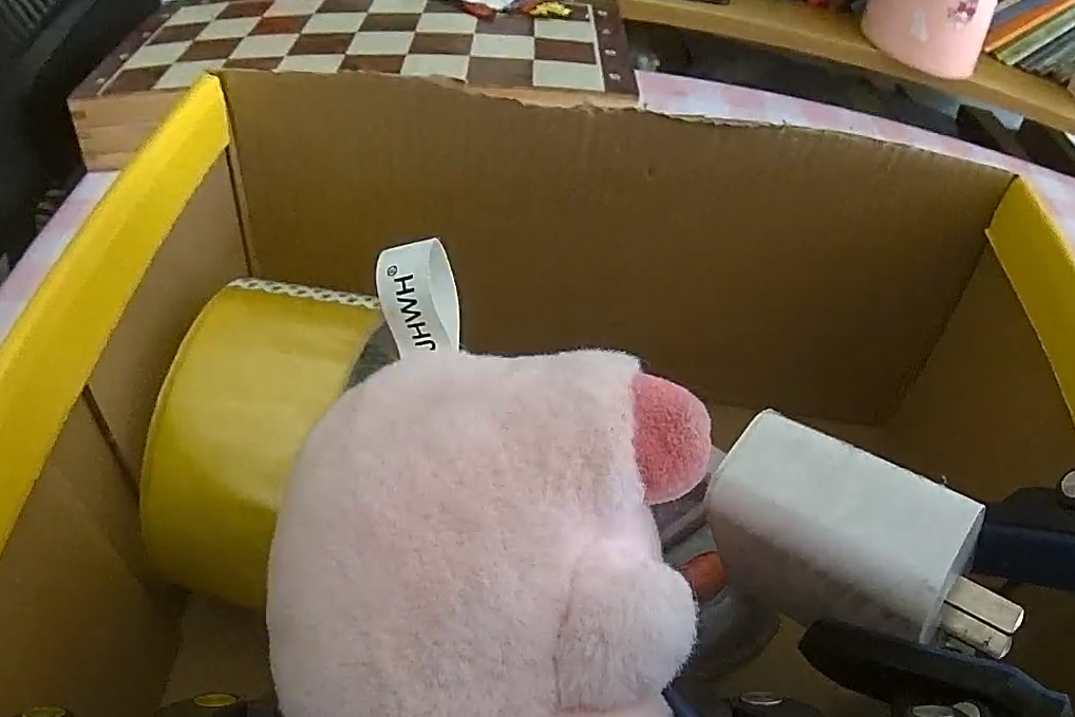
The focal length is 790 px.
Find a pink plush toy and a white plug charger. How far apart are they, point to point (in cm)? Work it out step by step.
Pink plush toy: pixel (481, 589), depth ≈ 9.7 cm
White plug charger: pixel (840, 536), depth ≈ 12.7 cm
Offset in the image plane ≈ 6.2 cm
Depth offset = 12.7 − 9.7 = 3.0 cm
Distance = √(offset in the image plane² + depth offset²) = √(6.2² + 3.0²) = 6.9 cm
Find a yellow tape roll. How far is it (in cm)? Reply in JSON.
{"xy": [238, 441], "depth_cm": 16.3}
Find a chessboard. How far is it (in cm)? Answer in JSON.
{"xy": [375, 45], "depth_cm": 34.4}
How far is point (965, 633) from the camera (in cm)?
11.8
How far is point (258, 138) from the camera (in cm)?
19.8
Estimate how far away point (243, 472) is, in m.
0.163
